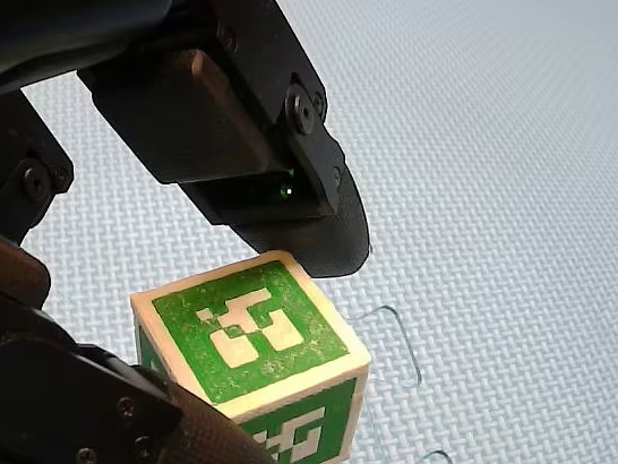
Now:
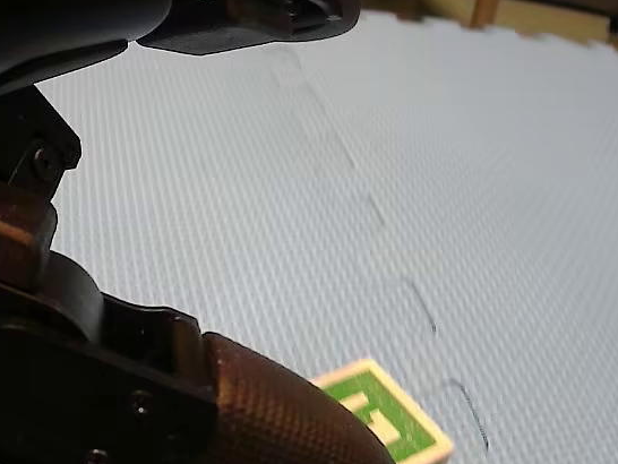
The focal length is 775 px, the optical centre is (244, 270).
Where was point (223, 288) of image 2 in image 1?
[151, 205]
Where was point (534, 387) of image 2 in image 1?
[479, 318]
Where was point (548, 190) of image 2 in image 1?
[516, 116]
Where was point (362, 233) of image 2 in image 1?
hidden
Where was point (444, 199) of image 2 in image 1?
[400, 120]
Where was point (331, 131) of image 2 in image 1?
hidden
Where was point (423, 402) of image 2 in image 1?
[352, 328]
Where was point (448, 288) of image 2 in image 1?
[393, 209]
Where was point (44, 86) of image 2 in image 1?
out of view
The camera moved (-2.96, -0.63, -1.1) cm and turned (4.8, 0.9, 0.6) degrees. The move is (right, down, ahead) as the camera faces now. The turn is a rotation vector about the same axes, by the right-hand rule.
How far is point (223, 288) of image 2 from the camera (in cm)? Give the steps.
In image 1: (151, 205)
Lens distortion: small
Without the rotation = (151, 205) rotated by (-4.8, -0.9, -0.6) degrees = (139, 271)
Parallax in x = 139 - 223 = -84 px
Pixels from centre = 139 - 244 = -105 px
Depth = (focal length · move right - pixels from centre · move ahead) / parallax = (775 · (-2.96) - (-105) · (-1.1)) / (-84) = (-2294 - 115.5) / (-84) = -2409.5 / (-84) = 28.7 cm
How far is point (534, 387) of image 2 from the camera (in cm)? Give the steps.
In image 1: (479, 318)
Lens distortion: too large to triangulate
Depth by eye ≈ 25.5 cm
